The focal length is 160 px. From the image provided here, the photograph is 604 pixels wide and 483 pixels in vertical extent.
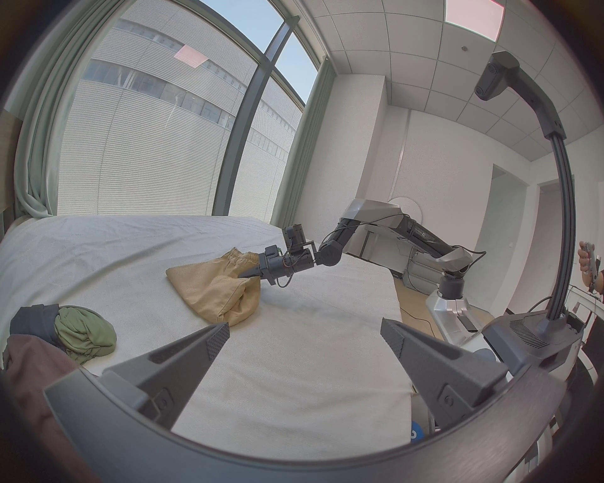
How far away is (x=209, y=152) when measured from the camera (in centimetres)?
120.2

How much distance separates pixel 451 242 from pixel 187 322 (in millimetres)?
3304

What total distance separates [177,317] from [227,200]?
133.1 cm

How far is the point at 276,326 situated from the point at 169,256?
0.443m

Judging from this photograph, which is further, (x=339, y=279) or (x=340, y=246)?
(x=339, y=279)

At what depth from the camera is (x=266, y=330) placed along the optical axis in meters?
0.338

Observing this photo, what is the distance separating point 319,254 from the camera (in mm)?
414

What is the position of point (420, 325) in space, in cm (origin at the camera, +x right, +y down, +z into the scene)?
(112.1, 79.6, 121.5)

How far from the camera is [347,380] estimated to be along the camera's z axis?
0.821 ft

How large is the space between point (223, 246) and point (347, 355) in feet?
2.166

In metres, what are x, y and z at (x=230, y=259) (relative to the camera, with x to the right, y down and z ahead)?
(-0.241, 0.060, 0.526)

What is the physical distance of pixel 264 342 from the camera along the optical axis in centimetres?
30.4

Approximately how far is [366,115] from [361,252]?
6.969 ft

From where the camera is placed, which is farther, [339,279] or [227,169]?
[227,169]

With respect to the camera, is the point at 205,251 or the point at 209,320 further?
the point at 205,251

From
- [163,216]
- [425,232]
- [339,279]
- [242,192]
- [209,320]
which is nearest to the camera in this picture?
[209,320]

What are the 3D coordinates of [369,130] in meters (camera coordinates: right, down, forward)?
(0.926, -1.510, 1.846)

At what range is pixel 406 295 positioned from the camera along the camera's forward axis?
1.861 meters

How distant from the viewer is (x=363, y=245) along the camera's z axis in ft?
8.581

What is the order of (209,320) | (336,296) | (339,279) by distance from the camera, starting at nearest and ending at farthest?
(209,320)
(336,296)
(339,279)

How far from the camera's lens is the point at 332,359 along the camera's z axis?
299 mm

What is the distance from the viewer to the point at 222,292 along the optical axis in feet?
1.157

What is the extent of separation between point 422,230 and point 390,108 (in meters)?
3.346
